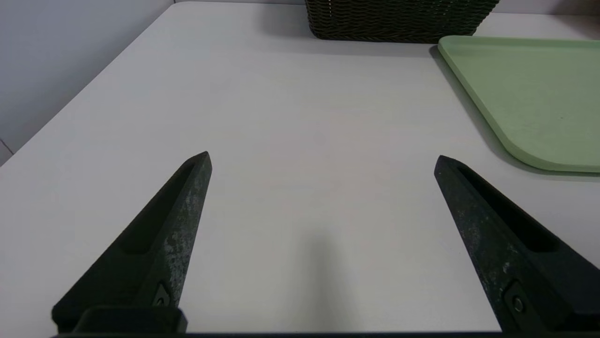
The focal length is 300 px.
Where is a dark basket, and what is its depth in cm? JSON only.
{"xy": [363, 20], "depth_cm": 40.9}
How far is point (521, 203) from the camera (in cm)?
22.6
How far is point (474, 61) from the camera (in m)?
0.39
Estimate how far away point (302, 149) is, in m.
0.27
